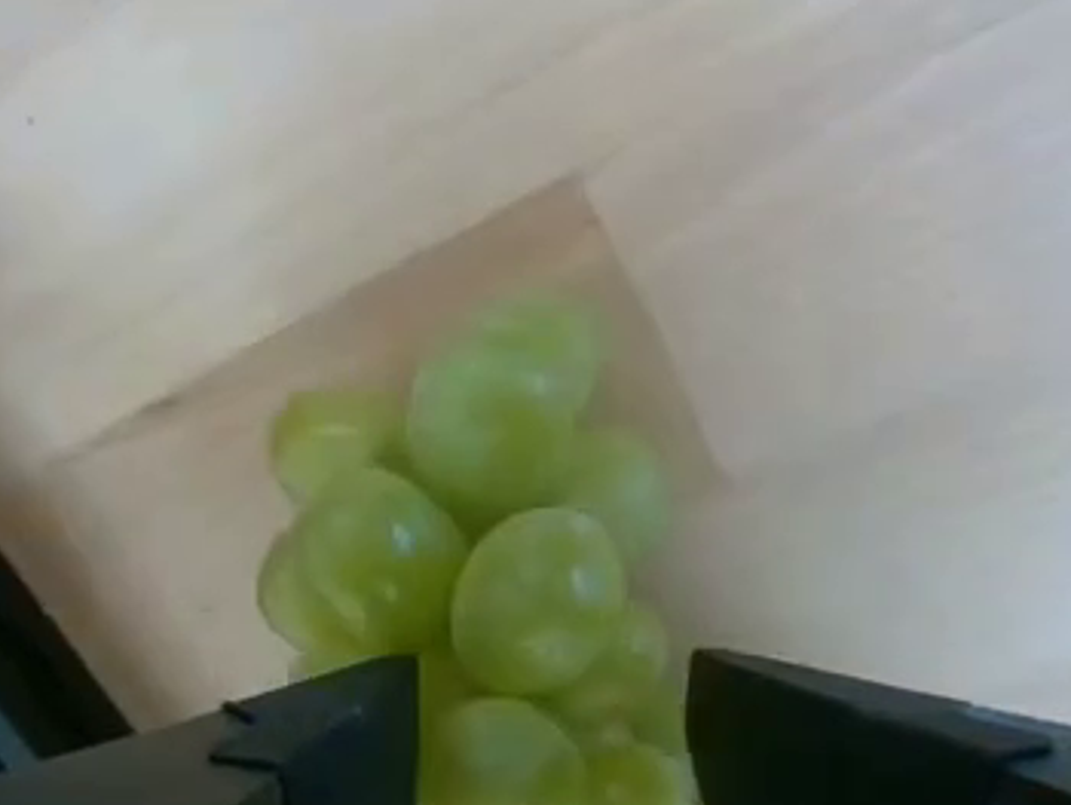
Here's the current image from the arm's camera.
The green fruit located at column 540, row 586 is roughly 17 millimeters across.
